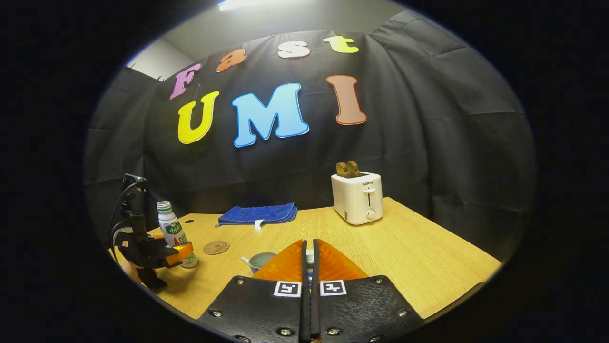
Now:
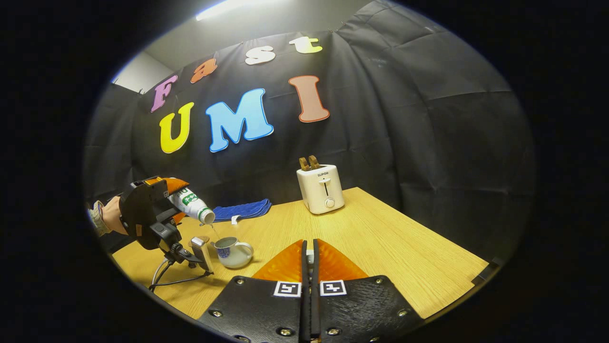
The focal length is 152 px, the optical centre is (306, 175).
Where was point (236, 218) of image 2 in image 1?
[260, 222]
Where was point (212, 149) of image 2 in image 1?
[237, 144]
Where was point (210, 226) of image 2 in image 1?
[229, 229]
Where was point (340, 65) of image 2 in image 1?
[377, 69]
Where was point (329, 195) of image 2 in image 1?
[370, 205]
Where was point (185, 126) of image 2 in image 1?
[207, 117]
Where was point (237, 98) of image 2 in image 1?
[268, 91]
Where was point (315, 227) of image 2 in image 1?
[356, 239]
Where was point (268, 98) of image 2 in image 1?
[303, 94]
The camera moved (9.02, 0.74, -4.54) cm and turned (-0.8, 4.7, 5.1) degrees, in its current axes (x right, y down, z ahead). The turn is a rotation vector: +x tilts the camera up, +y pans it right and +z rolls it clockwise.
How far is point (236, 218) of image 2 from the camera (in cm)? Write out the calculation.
In image 1: (260, 222)
Lens distortion: too large to triangulate
Estimated depth ≈ 54.7 cm
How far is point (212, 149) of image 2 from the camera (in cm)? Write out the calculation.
In image 1: (237, 144)
Lens distortion: too large to triangulate
Estimated depth ≈ 66.6 cm
